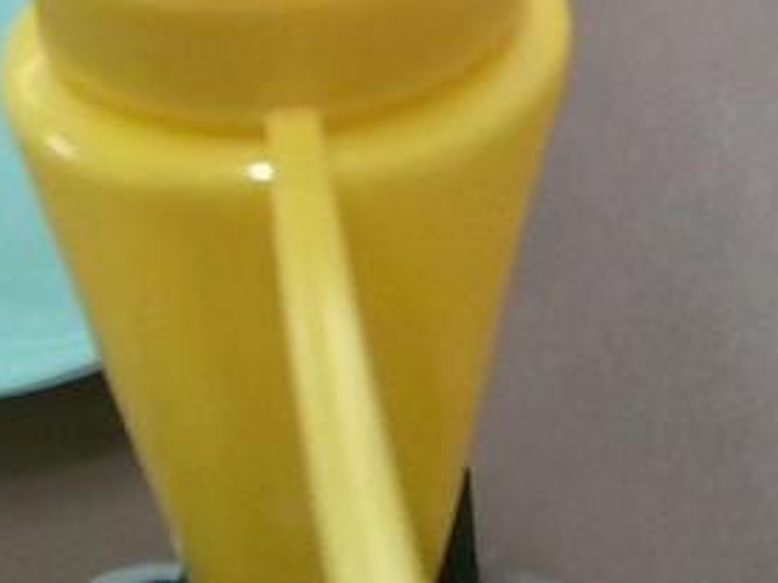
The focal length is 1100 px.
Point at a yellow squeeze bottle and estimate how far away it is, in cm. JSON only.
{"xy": [289, 49], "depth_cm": 8.5}
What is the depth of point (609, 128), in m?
0.24
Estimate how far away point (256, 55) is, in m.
0.09
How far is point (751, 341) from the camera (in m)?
0.21
